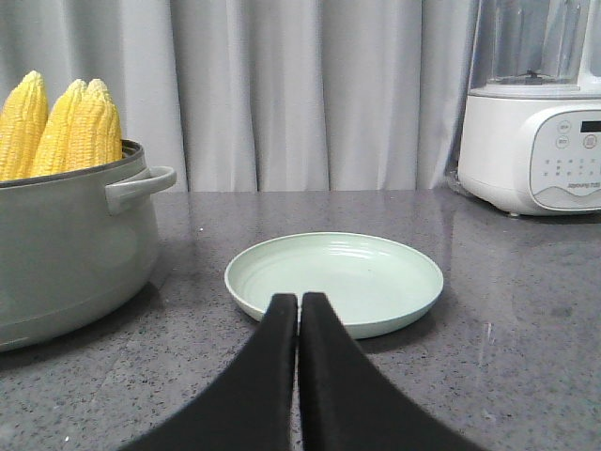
How much approach distance remains between the fingertips and the pot at pixel (x=80, y=235)?

21.7 centimetres

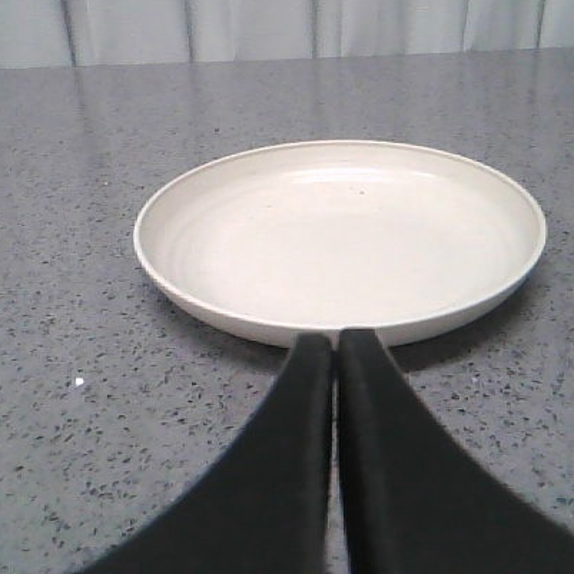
How much approach distance remains between the fingertips and the white plate at pixel (x=402, y=241)?

22.8 centimetres

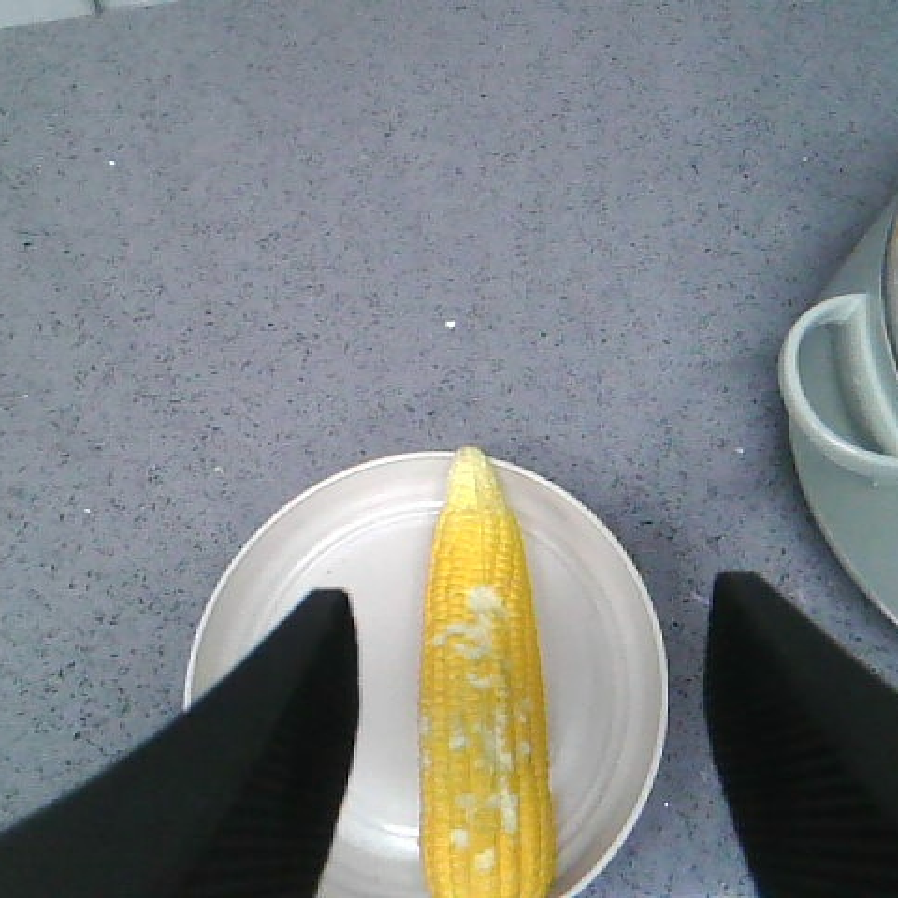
How much approach distance remains between the fingertips and the shallow round plate at pixel (x=354, y=534)?

26.7 centimetres

